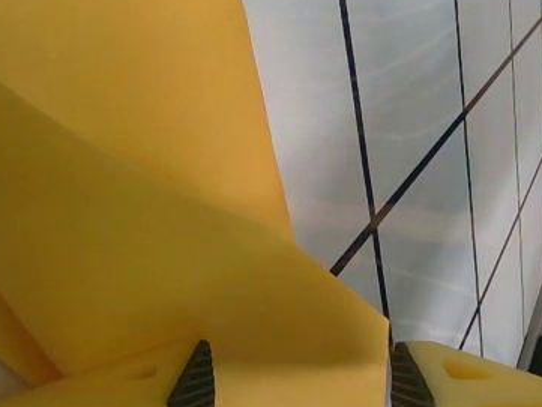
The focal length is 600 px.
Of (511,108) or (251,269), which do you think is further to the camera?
(511,108)

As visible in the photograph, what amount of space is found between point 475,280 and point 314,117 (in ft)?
0.572

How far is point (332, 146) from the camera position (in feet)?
0.503

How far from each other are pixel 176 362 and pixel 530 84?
1.168 feet

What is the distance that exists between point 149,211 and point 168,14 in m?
0.032

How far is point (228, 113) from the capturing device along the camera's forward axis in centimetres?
11.2

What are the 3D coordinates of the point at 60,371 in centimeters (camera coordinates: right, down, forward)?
(-3.0, 2.4, 8.8)

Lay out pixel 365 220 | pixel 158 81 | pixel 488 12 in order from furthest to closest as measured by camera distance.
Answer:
pixel 488 12
pixel 365 220
pixel 158 81

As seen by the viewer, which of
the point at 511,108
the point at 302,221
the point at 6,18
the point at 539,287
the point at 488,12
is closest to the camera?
the point at 6,18

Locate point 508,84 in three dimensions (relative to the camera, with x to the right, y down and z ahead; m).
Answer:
(0.131, -0.066, 0.319)

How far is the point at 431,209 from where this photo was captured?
8.80 inches

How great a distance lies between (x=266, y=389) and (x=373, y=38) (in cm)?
10.1

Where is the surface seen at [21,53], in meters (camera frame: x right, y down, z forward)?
(-0.032, -0.019, 0.076)

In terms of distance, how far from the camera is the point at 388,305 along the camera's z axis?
194 mm

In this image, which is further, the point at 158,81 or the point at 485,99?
the point at 485,99

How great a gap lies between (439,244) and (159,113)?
0.163m

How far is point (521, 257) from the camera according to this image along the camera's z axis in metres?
0.380

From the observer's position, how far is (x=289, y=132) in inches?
5.32

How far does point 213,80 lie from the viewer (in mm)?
107

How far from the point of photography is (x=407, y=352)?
0.086 metres

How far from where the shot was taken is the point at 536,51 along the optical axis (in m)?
0.387

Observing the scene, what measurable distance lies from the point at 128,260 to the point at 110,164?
1.5 cm

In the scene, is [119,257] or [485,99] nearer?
[119,257]
